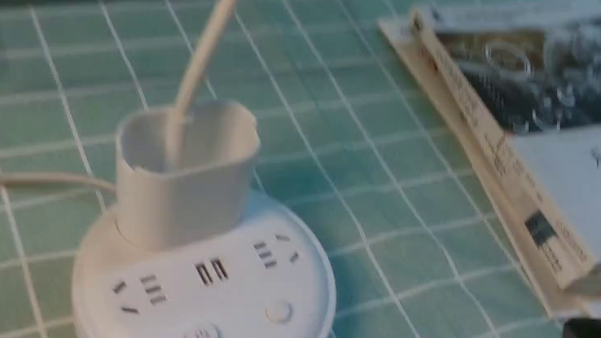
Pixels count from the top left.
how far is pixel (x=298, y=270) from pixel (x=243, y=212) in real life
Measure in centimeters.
The distance is about 4.4 centimeters.
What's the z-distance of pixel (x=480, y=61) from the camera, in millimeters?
About 511 millimeters from the camera.
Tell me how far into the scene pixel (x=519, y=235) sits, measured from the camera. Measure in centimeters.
Looks like 45.9 centimeters.
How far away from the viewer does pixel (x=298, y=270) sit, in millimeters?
Close to 385 millimeters.
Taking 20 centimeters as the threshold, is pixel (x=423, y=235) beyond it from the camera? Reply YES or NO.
YES.
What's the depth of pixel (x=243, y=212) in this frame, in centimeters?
It's about 39.8 centimeters away.
